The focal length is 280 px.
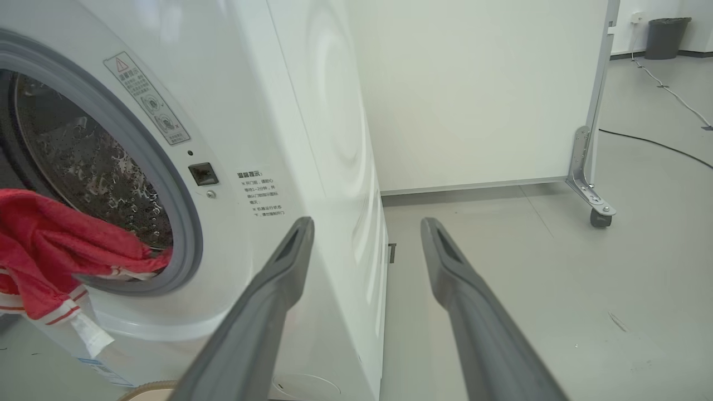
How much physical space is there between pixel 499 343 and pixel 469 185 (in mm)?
938

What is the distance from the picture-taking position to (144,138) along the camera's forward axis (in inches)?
10.01

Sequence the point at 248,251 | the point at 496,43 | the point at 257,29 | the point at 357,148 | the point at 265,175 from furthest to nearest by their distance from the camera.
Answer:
1. the point at 496,43
2. the point at 357,148
3. the point at 248,251
4. the point at 265,175
5. the point at 257,29

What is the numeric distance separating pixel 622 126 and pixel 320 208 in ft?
6.31

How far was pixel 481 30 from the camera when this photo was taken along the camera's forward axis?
27.22 inches

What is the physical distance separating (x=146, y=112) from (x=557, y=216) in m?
1.01

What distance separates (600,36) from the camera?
2.156ft

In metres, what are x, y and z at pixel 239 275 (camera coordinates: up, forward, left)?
(-0.070, 0.336, 0.139)

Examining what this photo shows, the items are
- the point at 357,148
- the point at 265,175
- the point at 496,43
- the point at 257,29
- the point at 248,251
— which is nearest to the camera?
the point at 257,29

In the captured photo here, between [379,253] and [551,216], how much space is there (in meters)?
0.59

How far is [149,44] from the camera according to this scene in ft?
0.64

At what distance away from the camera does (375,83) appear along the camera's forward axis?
2.609 ft

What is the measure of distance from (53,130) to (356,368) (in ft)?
1.83

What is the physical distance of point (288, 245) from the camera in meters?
0.10

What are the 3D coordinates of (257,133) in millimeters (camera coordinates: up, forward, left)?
(68, 218, 75)

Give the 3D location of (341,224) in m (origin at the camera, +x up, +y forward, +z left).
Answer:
(-0.008, 0.360, 0.014)

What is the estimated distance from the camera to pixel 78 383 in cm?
64.3

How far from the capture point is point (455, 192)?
1.08 metres

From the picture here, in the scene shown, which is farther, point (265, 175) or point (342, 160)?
point (342, 160)

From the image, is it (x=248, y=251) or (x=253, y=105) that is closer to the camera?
(x=253, y=105)

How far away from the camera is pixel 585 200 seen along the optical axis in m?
0.79

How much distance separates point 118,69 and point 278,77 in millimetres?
134

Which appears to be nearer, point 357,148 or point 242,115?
point 242,115
